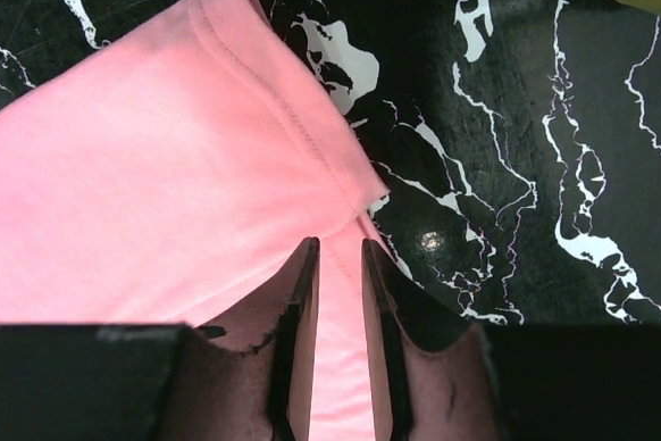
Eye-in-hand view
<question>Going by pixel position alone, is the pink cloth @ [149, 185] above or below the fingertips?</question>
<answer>Above.</answer>
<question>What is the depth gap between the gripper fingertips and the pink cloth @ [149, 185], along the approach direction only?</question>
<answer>1.8 in.</answer>
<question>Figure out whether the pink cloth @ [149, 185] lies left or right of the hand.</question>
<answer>Left.</answer>
